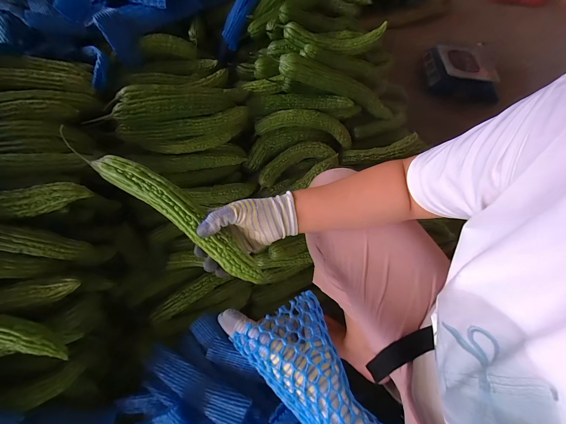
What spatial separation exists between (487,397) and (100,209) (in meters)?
0.643

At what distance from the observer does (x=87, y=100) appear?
1.698 feet

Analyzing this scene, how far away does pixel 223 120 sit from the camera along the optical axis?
0.539 m

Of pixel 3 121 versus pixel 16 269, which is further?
pixel 3 121

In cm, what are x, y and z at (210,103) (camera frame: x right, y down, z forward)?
(-15.2, -22.9, 52.7)

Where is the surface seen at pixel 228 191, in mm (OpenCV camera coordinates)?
(-125, -47, 576)

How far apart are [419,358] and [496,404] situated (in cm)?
16.0

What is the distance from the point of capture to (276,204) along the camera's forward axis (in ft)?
1.129

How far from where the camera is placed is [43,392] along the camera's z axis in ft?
1.313

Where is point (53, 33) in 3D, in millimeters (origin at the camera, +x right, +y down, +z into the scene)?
(-512, -399, 561)

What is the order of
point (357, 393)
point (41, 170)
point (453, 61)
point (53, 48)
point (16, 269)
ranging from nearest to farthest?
point (16, 269) → point (41, 170) → point (357, 393) → point (53, 48) → point (453, 61)

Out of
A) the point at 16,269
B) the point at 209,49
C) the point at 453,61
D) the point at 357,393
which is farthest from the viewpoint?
the point at 453,61

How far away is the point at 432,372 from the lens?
31.4 centimetres

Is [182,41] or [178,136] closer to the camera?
[178,136]

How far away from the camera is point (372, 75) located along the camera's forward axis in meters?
0.650

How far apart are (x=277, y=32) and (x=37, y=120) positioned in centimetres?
52.7

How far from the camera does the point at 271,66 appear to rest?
0.606m

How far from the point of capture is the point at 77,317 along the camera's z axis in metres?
0.421

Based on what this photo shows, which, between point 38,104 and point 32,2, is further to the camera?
point 32,2

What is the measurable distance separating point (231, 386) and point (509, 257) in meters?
0.476

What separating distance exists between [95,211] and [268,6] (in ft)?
2.235

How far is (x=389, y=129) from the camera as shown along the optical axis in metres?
0.663

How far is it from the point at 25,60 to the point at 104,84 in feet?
0.493
